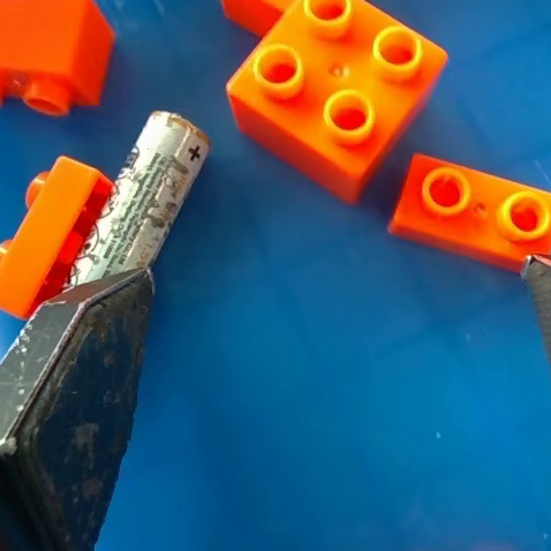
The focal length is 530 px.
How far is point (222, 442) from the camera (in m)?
0.106
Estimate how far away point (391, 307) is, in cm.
11.3
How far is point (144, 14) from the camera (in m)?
0.128
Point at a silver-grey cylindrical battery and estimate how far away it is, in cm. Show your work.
Location: (147, 196)
Edge pixels: (111, 194), (171, 224)
Size in pixels = √((171 - 111)² + (224 - 194)²) = 67 px
True size ≈ 1.3 cm
Depth = focal length × true size / size in pixels = 530 × 1.3 / 67 = 10.3 cm
